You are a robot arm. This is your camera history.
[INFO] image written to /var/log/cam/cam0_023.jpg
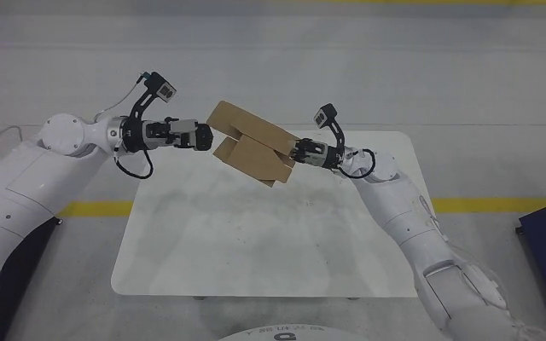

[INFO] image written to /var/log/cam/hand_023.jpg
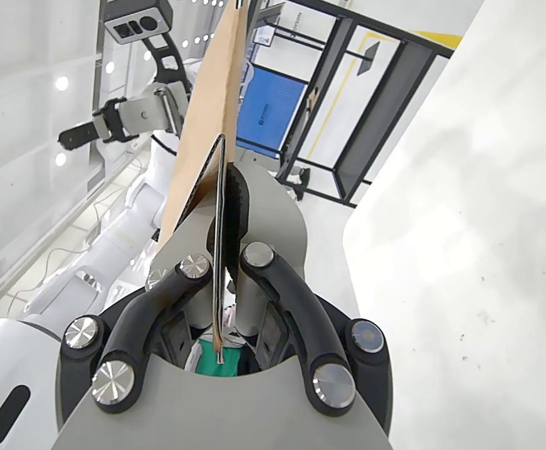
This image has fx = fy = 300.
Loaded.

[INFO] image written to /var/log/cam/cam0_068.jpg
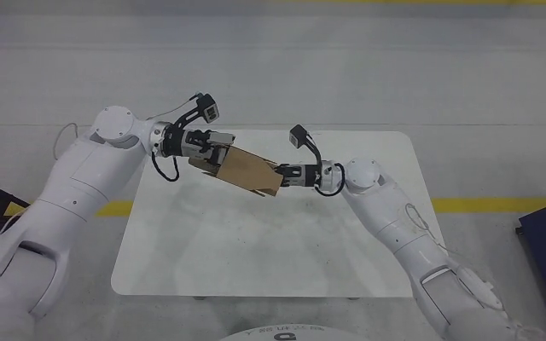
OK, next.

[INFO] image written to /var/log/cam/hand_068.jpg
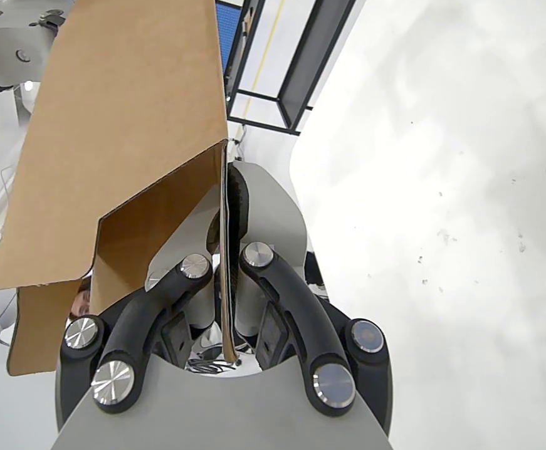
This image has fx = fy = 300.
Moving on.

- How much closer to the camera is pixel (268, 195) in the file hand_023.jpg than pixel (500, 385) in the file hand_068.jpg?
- 12.8cm.
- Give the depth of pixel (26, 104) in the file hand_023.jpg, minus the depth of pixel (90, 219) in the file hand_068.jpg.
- 312.4cm.
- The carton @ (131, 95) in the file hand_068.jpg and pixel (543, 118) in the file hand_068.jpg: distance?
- 27.5cm.
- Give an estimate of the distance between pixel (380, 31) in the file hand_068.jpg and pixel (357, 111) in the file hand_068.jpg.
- 11.1cm.
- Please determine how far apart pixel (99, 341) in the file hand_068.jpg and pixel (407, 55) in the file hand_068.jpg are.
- 40.6cm.
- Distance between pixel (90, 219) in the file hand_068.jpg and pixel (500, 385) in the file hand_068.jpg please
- 29.1cm.
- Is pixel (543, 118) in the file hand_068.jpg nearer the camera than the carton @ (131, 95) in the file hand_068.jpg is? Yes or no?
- No.
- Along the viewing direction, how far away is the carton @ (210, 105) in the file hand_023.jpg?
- 11.7cm.
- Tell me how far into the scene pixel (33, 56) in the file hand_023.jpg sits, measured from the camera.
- 301.6cm.
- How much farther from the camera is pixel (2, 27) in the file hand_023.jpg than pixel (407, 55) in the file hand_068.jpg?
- 220.0cm.
